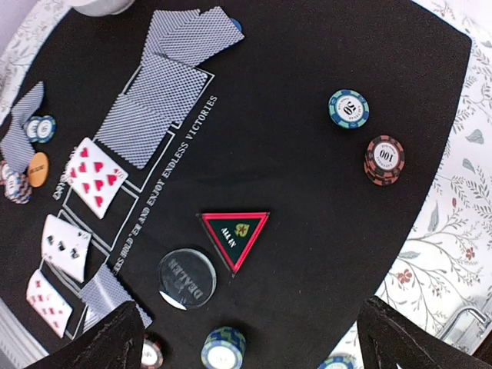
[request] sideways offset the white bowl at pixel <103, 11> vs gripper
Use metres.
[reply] 0.194 metres to the left, more or less.
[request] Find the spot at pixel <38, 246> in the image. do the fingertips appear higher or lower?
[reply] The fingertips are lower in the image.
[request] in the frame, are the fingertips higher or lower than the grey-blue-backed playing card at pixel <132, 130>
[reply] The fingertips are lower in the frame.
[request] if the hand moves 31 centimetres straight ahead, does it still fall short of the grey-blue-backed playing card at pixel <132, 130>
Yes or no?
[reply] No.
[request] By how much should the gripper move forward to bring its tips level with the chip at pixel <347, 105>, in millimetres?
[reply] That'd be 178 millimetres.
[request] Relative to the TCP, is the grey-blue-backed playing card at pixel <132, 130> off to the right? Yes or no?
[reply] No.
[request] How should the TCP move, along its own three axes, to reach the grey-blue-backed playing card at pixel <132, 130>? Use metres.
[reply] You'd move 0.128 metres to the left, 0.026 metres up and 0.207 metres forward.
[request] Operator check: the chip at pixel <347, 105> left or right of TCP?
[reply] The chip at pixel <347, 105>? right.
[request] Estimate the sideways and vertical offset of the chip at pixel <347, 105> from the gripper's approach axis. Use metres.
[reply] The in-plane displacement from the gripper axis to the chip at pixel <347, 105> amounts to 0.096 metres to the right and 0.056 metres up.
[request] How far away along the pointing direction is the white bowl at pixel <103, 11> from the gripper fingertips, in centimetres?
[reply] Approximately 27.5 centimetres.
